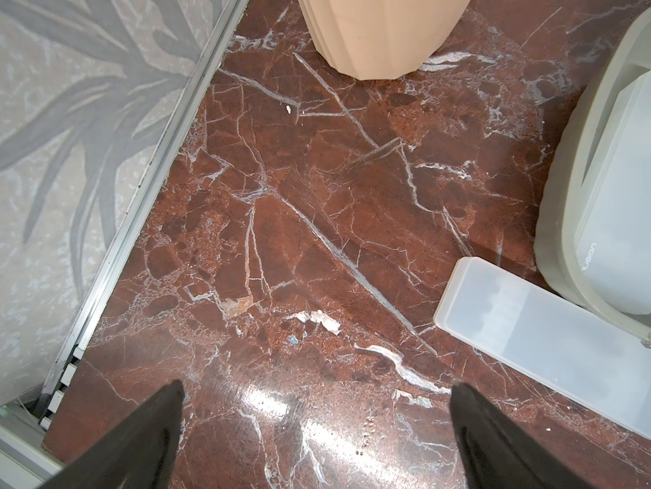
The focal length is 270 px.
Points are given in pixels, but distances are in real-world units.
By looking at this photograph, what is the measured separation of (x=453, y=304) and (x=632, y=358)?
5.72 inches

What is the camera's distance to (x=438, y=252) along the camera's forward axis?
27.5cm

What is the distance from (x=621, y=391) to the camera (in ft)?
0.768

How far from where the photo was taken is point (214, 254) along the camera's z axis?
285mm

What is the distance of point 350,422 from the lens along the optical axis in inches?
10.29

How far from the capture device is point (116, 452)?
0.212 ft

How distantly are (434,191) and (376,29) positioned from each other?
0.473 ft

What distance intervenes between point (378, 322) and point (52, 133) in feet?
1.144

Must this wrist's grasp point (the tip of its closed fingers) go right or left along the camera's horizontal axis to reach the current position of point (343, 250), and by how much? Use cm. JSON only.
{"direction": "right", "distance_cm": 2.2}

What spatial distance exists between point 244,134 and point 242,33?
0.116 metres

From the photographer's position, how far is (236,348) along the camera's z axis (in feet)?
0.897

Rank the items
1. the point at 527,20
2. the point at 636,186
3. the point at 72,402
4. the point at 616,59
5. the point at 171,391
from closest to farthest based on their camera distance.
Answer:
the point at 171,391 < the point at 616,59 < the point at 636,186 < the point at 72,402 < the point at 527,20

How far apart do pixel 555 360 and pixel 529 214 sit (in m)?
0.124

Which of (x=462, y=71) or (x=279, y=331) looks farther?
(x=462, y=71)

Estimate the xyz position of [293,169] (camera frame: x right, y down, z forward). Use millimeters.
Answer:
(-35, -75, 291)

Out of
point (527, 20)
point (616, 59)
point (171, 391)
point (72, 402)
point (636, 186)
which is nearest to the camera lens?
point (171, 391)

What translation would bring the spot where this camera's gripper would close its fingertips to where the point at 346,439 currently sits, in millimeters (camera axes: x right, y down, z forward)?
(23, 122, 164)

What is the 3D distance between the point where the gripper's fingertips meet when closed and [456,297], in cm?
19.1

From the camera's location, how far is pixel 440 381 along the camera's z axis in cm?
26.2

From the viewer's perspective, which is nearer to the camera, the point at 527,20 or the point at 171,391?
the point at 171,391

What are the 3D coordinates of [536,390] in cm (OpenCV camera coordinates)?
(19.2, 12.5, 25.8)

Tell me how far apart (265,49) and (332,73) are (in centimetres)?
8.3

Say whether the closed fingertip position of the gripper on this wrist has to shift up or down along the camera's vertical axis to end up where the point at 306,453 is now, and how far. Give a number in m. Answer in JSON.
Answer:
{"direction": "down", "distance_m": 0.135}

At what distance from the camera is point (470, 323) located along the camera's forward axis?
0.243 m

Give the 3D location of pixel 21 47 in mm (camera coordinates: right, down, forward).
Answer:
(-237, -143, 201)

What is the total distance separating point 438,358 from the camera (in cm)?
26.5

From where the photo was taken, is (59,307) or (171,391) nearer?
(171,391)
